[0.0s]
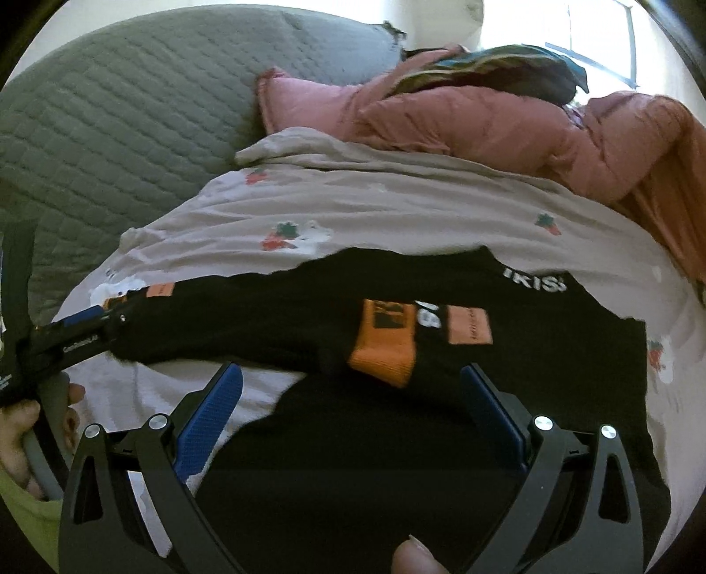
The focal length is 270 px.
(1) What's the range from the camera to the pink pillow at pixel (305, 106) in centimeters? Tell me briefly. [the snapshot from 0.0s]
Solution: 59.3 centimetres from the camera.
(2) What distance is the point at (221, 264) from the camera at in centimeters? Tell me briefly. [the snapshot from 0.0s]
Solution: Roughly 34.0 centimetres.
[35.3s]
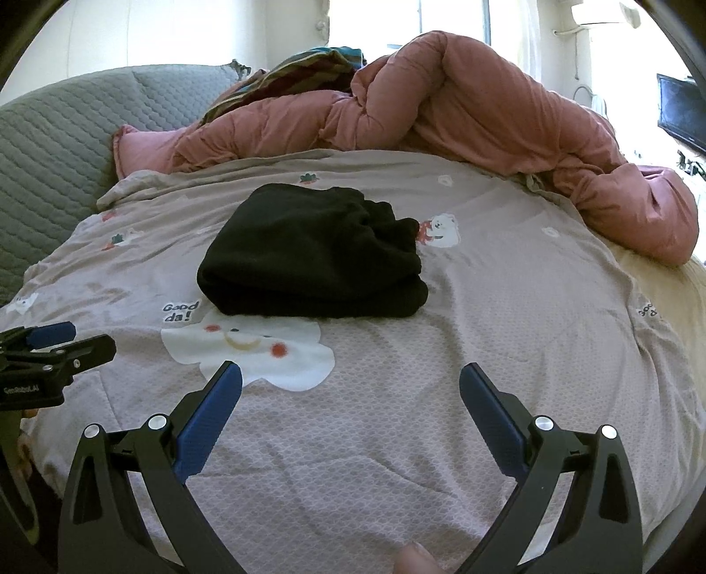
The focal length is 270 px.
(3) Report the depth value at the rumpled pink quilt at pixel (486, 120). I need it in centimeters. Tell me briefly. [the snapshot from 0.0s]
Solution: About 41.0 centimetres.
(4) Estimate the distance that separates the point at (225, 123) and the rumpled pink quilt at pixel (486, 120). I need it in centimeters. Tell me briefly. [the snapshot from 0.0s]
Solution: Somewhere around 62.7 centimetres.
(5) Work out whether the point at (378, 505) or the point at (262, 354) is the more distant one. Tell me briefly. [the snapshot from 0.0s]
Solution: The point at (262, 354) is more distant.
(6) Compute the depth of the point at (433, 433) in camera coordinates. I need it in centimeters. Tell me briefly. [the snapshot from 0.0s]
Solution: I'd estimate 17.1 centimetres.
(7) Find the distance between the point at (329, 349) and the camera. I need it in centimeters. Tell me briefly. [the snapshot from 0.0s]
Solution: Approximately 22.4 centimetres.
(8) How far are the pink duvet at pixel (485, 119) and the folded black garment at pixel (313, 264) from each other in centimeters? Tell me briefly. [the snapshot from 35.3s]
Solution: Approximately 53.4 centimetres.
